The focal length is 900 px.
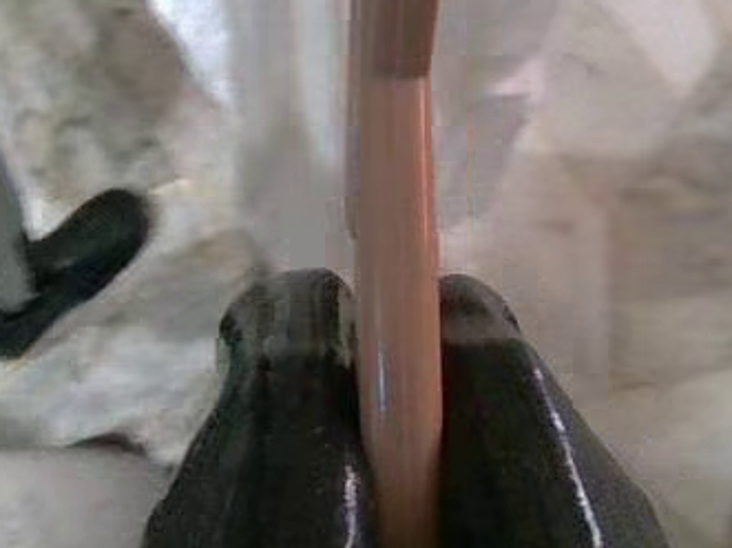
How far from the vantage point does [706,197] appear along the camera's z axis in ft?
2.691

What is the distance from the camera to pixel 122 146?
0.808 m

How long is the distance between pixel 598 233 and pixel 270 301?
0.760 m

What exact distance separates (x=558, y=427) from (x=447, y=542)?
0.038ft

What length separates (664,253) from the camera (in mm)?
805

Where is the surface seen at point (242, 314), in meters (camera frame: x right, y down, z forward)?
(-0.011, 0.004, 0.082)

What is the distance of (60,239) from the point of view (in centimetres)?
74.6

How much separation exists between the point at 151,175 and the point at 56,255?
0.115 metres

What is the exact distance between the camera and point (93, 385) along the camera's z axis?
756mm

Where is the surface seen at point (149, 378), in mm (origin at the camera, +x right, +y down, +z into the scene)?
(-183, 90, 755)

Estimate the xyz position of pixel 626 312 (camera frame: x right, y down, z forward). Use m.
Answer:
(0.230, 0.035, 0.790)

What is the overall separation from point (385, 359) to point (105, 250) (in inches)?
28.36

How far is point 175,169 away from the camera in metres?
0.802

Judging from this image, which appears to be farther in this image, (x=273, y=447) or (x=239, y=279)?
(x=239, y=279)

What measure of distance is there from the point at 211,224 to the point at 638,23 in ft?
1.474

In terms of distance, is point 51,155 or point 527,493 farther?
point 51,155

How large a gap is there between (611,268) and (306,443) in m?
0.770

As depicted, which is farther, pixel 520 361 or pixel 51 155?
pixel 51 155

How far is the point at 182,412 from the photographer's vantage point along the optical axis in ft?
2.448

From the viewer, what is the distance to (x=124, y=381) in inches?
29.74

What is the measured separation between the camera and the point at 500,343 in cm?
7.4
